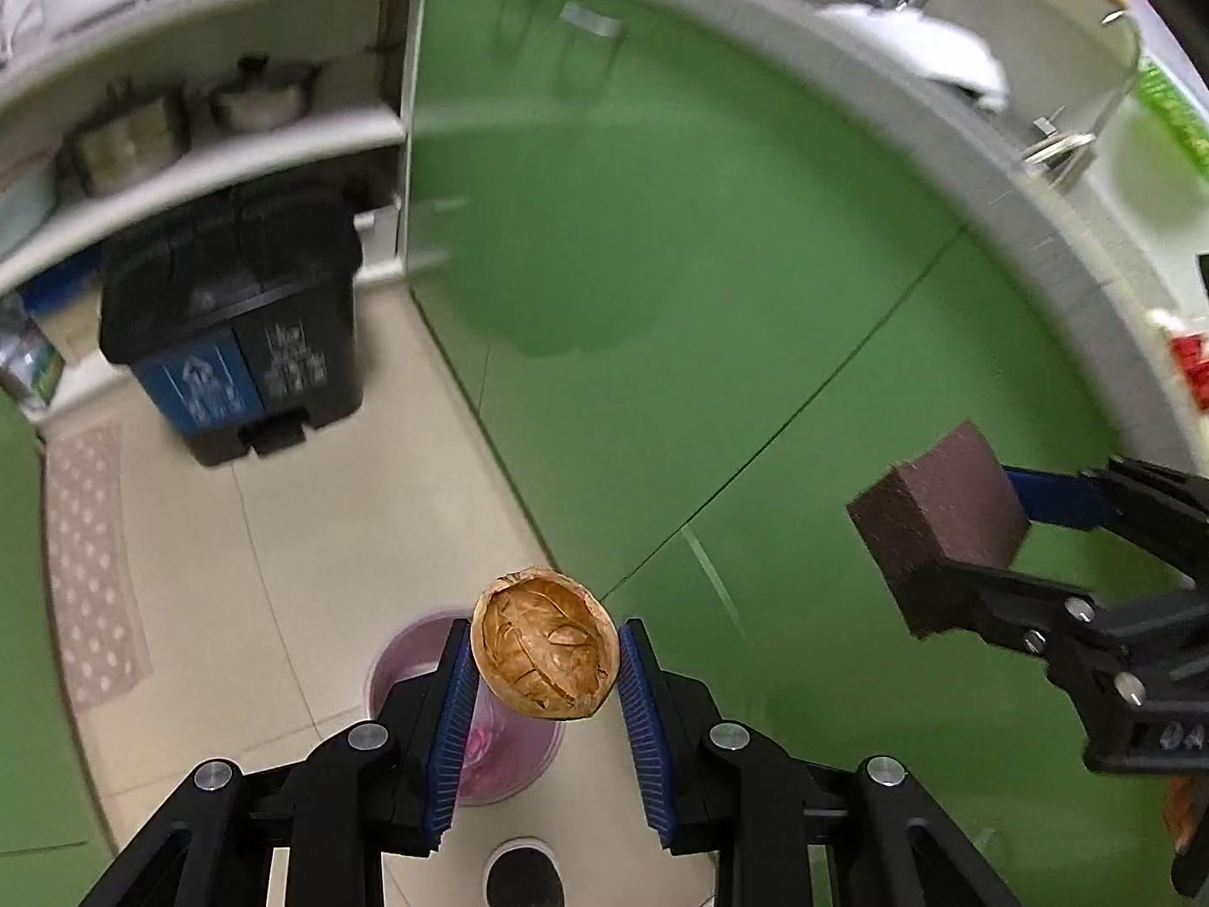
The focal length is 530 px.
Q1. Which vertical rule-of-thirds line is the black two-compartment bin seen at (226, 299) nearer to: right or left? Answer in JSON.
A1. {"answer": "left"}

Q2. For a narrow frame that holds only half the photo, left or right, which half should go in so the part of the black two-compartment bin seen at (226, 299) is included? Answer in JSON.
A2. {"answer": "left"}

